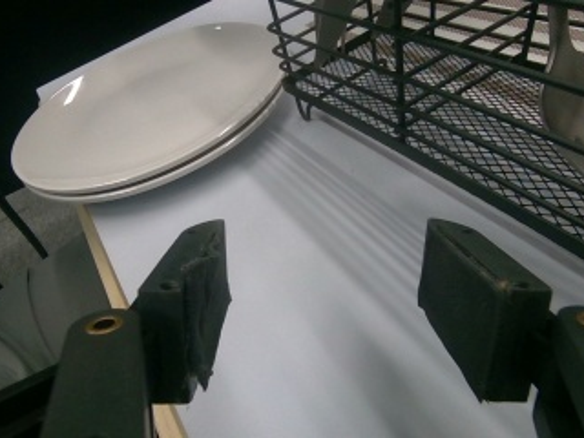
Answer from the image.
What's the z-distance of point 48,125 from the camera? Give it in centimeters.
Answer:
Approximately 29.0 cm
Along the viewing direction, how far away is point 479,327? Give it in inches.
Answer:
Approximately 3.0 in
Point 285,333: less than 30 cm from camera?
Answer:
Yes
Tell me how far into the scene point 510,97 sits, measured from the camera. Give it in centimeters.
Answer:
Approximately 21.1 cm
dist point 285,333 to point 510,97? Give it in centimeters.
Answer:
Approximately 17.1 cm
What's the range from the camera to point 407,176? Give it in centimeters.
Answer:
Approximately 19.6 cm
